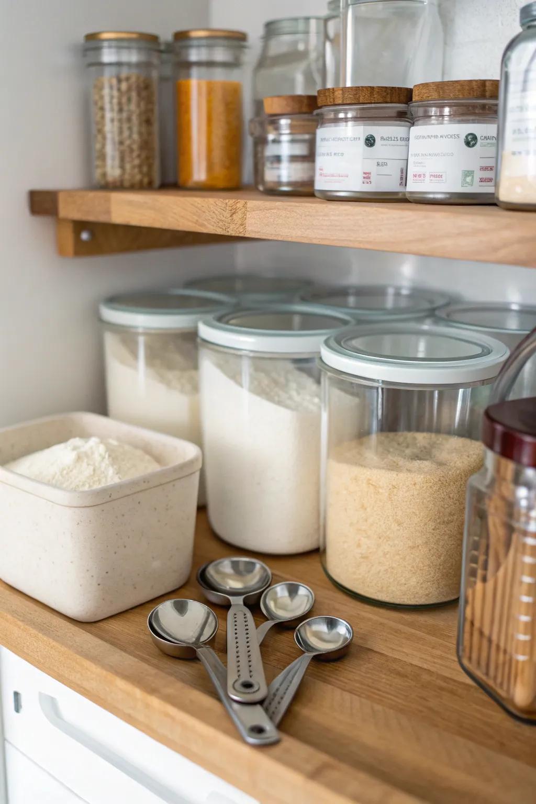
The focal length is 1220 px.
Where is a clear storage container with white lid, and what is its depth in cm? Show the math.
Location: (400, 457)
Endpoints: (386, 602), (414, 325)
Size in the image = √((414 - 386)² + (602 - 325)²) = 278 px
True size ≈ 19.9 cm
Depth = focal length · true size / size in the image = 1220 · 19.9 / 278 = 87.3 cm
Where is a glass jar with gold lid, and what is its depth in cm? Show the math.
Location: (124, 108)
Endpoints: (121, 31), (129, 188)
Size in the image = √((129 - 121)² + (188 - 31)²) = 157 px
True size ≈ 13.1 cm
Depth = focal length · true size / size in the image = 1220 · 13.1 / 157 = 101.8 cm
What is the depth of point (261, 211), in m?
0.839
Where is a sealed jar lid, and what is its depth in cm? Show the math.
Location: (415, 355)
Endpoints: (321, 349), (505, 358)
Size in the image = √((505 - 321)² + (358 - 349)²) = 184 px
True size ≈ 13.1 cm
Depth = focal length · true size / size in the image = 1220 · 13.1 / 184 = 86.9 cm
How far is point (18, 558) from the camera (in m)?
0.896
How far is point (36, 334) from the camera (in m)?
1.042
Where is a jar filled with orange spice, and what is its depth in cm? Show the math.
Location: (209, 108)
Endpoints: (209, 29), (209, 188)
Size in the image = 188 - 29 = 159 px
True size ≈ 13.3 cm
Depth = focal length · true size / size in the image = 1220 · 13.3 / 159 = 102.1 cm
